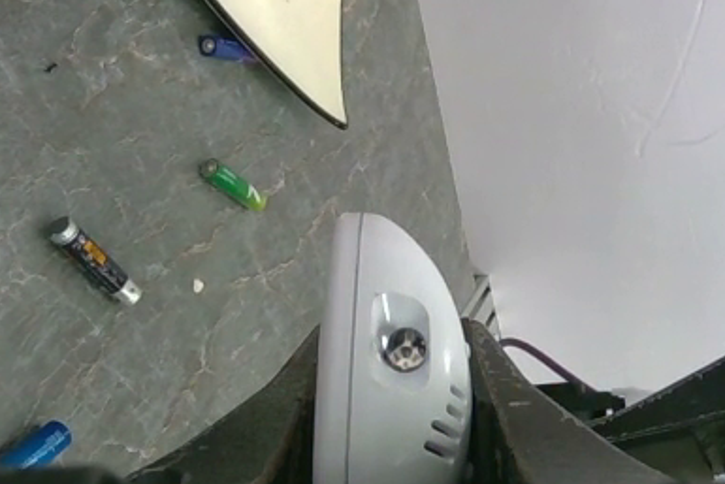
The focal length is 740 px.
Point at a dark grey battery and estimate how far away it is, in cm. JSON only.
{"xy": [68, 236], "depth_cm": 25.1}
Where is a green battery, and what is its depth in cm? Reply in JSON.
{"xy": [215, 174], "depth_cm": 34.3}
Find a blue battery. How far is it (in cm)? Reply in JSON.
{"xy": [48, 441], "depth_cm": 23.0}
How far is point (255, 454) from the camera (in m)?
0.085
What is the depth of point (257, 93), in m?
0.403
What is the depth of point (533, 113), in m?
0.761
